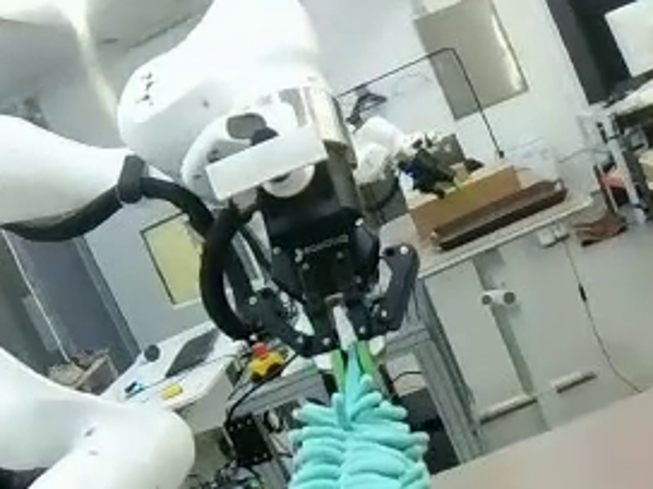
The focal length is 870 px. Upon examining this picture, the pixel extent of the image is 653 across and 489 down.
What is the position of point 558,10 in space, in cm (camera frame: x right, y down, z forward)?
(175.0, -180.1, 625.2)

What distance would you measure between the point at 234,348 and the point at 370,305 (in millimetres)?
2080

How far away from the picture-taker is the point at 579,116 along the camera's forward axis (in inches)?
236.39

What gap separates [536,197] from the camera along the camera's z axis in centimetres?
232.5

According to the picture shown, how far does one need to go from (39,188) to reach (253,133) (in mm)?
305

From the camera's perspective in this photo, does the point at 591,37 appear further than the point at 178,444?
Yes

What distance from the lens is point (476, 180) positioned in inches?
99.43

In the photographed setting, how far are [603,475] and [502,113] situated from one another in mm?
5710

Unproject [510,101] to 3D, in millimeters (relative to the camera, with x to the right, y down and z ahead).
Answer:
(1373, -1086, 6331)

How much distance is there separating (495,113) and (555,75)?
1.852ft

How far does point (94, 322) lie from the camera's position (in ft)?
18.543

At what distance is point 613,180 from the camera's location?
5.714 meters

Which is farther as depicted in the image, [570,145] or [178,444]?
[570,145]

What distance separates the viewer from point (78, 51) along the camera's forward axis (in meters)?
5.269

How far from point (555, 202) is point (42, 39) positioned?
11.464 ft

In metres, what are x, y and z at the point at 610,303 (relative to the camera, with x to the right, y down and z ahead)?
(1.393, 0.268, 4.060)

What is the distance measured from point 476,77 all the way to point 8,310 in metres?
3.664

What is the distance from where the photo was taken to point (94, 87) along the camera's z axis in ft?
18.062

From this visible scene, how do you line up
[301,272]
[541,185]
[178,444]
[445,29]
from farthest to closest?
[445,29]
[541,185]
[178,444]
[301,272]

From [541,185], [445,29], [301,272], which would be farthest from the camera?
[445,29]

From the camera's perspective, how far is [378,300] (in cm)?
62.0

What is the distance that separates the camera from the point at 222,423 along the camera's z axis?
8.192ft
